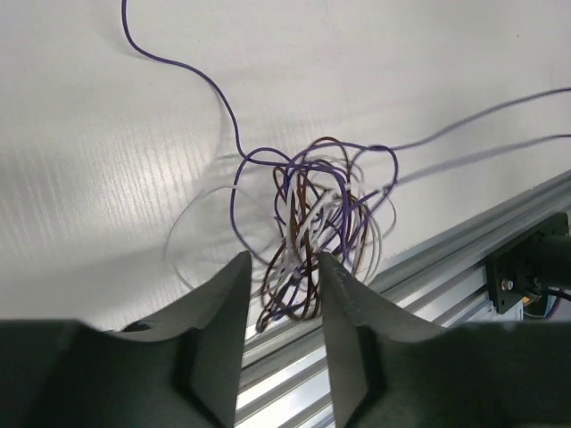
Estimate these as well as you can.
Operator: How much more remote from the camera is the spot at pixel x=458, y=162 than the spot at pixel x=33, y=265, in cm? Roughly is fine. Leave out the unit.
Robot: 17
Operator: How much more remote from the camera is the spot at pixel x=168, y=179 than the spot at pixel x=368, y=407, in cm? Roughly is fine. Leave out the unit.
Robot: 13
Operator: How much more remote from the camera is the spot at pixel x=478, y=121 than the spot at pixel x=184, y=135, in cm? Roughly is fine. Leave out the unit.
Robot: 14
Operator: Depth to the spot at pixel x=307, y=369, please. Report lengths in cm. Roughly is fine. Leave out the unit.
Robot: 25
